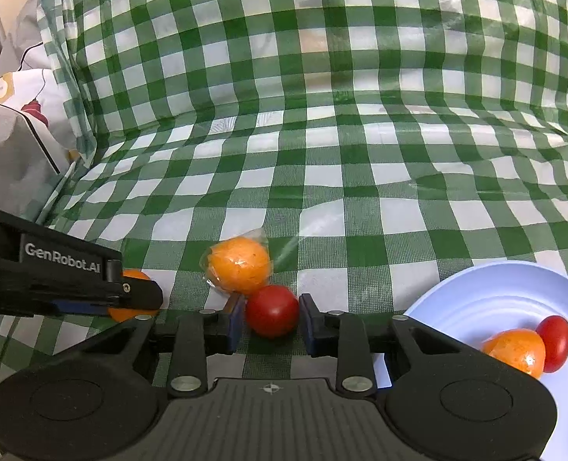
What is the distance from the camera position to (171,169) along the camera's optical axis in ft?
0.97

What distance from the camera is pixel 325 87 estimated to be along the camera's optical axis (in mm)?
333

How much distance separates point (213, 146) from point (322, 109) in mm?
136

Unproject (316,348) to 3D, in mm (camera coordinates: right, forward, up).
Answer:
(11, 94, -41)

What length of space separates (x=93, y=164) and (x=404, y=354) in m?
0.43

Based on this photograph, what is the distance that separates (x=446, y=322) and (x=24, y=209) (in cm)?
43.8

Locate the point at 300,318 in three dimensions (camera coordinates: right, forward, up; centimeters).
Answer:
(0.8, 13.1, -4.1)

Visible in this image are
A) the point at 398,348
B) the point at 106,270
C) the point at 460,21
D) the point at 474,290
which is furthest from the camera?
the point at 460,21

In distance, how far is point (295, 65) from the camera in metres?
0.32

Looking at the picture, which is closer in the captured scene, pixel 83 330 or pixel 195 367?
pixel 195 367

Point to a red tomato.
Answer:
(554, 343)

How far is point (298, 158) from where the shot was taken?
0.894 ft

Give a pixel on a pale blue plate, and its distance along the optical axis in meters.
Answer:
(488, 293), 0.140 meters

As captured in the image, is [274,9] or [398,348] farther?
[274,9]

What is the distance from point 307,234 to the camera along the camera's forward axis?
0.21m

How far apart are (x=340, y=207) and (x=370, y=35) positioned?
0.771 feet

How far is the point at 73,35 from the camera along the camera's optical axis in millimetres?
273

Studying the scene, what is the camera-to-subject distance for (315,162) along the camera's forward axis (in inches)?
10.51

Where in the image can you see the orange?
[134, 275]

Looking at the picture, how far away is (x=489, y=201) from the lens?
0.654 feet
